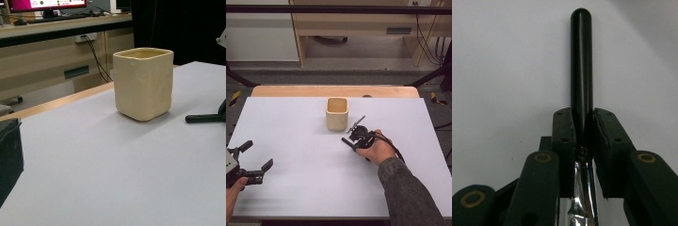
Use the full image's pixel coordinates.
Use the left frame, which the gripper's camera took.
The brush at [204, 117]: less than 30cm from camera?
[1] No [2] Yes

1

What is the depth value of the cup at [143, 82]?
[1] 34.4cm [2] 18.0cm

1

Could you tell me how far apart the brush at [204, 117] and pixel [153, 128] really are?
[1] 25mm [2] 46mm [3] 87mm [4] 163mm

3

